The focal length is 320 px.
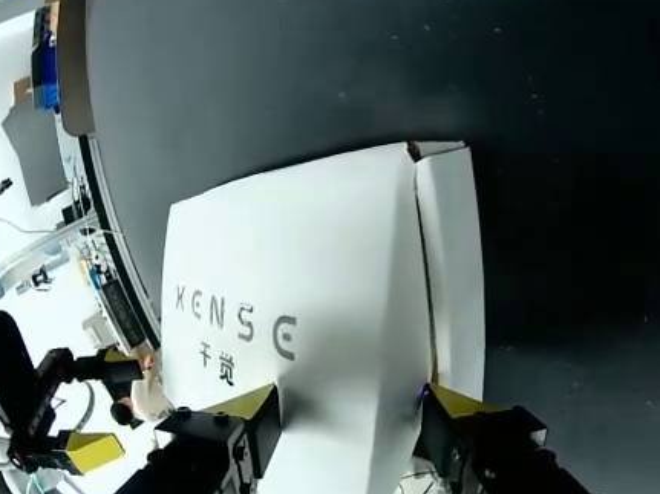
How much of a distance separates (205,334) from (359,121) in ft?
0.461

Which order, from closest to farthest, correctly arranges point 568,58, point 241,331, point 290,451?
point 568,58, point 290,451, point 241,331

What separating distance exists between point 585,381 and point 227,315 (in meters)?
0.174

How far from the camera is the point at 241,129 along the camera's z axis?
7.53 inches

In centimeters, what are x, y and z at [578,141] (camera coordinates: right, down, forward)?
(7.9, -3.7, 7.8)

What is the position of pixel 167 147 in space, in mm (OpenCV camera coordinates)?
(-161, -101, 280)

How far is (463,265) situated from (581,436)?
0.116 m

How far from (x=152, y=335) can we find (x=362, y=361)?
140.9 cm

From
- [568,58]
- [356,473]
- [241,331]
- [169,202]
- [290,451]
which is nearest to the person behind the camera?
[568,58]

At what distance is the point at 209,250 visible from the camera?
0.572 feet

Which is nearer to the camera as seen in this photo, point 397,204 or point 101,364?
point 397,204

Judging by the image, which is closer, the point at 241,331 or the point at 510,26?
the point at 510,26

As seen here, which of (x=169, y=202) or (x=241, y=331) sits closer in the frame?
(x=241, y=331)

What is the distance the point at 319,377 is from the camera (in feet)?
0.364

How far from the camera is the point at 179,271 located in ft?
0.666

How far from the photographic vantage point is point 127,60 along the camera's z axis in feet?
0.994

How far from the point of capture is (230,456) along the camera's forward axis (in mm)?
66

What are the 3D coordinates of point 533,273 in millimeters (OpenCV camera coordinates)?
(76, 8, 104)

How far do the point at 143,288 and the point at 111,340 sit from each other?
203.5 centimetres

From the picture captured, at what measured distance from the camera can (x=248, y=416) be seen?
0.291 ft

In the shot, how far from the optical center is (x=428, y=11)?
0.093 m

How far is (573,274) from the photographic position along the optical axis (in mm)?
92

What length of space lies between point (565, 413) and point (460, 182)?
0.393 ft
